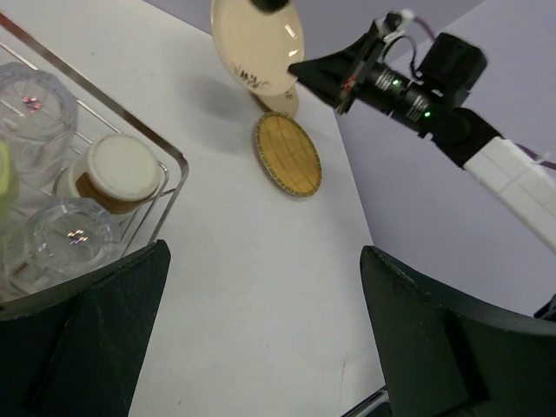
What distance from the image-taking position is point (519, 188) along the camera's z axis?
0.381m

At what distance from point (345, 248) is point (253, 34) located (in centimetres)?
44.9

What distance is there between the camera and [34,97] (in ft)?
0.849

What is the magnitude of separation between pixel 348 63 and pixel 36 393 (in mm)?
481

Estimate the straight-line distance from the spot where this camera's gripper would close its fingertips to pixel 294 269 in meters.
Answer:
0.438

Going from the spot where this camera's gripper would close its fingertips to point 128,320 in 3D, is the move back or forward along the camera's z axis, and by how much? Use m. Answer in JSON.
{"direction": "back", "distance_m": 0.040}

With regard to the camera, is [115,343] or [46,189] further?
[46,189]

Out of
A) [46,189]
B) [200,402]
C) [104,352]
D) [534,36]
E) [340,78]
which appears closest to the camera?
[104,352]

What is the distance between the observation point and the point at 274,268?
1.793ft

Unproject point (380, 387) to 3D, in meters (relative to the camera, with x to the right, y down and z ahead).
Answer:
(0.195, 0.335, 0.637)

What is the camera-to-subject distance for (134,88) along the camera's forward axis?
18.55 inches

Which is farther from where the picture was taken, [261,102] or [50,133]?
[261,102]

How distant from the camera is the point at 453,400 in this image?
2.86 inches

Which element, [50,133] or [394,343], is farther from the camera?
[50,133]

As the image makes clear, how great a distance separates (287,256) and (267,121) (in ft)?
0.847

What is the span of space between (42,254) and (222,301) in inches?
10.17

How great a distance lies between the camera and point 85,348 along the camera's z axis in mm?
86

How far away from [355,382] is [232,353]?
275 millimetres

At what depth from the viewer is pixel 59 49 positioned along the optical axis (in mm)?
412

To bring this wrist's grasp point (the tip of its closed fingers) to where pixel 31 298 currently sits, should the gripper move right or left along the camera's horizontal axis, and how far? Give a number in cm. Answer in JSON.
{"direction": "left", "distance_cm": 5.6}

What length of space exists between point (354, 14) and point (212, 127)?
0.384 m

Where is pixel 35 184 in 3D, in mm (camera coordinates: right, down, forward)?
(-223, -24, 311)

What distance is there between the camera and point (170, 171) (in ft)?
1.529

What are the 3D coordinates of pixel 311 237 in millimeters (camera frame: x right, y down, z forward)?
(65, 51, 643)

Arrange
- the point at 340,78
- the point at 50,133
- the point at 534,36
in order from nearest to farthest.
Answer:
1. the point at 50,133
2. the point at 340,78
3. the point at 534,36

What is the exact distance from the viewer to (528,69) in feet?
2.144

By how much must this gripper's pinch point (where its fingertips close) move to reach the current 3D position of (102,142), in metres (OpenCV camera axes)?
(-0.144, -0.076, 0.143)
